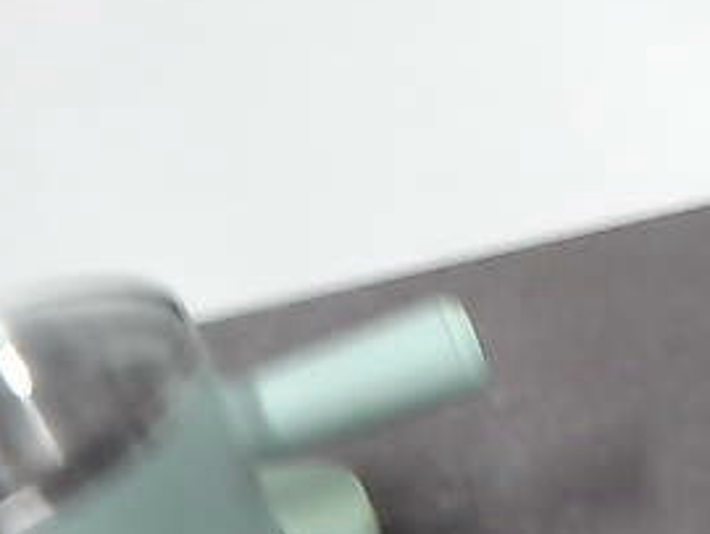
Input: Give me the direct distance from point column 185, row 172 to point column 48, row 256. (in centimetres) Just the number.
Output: 11.5
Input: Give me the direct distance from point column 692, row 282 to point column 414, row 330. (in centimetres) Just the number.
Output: 29.6
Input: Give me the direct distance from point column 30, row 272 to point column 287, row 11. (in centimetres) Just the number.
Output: 25.4
